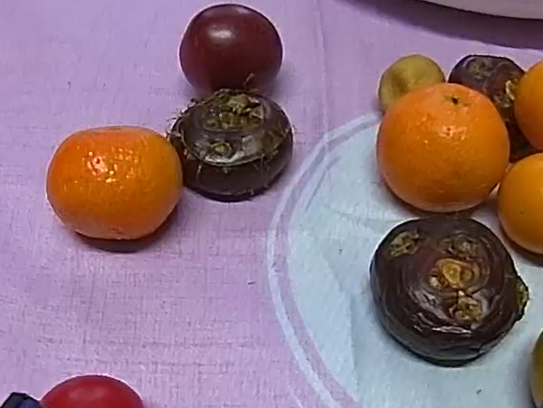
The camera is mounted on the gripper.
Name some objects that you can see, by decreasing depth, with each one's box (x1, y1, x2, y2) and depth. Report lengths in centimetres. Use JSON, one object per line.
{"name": "dark brown water chestnut", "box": [448, 55, 532, 161], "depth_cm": 21.4}
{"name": "dark brown water chestnut", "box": [179, 4, 283, 93], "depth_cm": 20.7}
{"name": "dark brown water chestnut", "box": [169, 89, 293, 201], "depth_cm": 19.4}
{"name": "dark brown water chestnut", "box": [371, 216, 529, 365], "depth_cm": 15.8}

